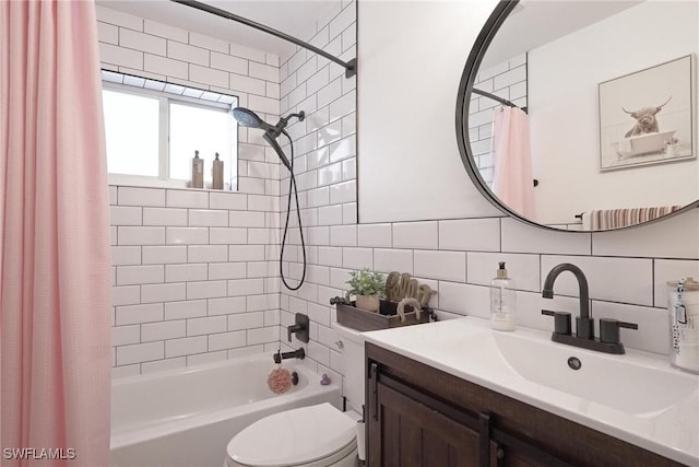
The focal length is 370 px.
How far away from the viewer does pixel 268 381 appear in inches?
86.3

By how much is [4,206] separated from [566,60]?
1659mm

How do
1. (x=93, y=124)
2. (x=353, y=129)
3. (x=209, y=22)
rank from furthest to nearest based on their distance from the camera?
(x=209, y=22), (x=353, y=129), (x=93, y=124)

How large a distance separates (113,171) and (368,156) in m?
1.59

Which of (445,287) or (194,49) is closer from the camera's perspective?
(445,287)

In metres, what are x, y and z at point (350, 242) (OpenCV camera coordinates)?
(0.00, 0.04, 1.90)

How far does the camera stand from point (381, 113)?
1.69 meters

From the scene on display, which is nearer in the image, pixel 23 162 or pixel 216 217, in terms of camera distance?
pixel 23 162

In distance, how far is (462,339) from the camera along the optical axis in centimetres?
102

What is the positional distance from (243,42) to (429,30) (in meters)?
1.50

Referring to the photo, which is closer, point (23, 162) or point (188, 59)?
point (23, 162)

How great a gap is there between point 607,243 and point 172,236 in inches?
86.0

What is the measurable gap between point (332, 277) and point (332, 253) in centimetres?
13

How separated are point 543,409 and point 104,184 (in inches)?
54.6

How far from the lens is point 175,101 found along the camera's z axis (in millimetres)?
2480

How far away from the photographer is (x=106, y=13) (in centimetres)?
209

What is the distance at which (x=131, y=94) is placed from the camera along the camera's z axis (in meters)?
2.34

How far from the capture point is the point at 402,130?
5.17 feet

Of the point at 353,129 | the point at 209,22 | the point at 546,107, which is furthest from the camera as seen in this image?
the point at 209,22

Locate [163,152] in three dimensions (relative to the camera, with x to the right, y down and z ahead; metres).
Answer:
(-1.20, -0.52, 2.42)

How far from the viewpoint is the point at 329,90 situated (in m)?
2.08

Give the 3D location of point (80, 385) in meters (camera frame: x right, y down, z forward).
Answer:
(-0.83, 0.47, 1.15)

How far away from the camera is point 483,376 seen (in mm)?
726
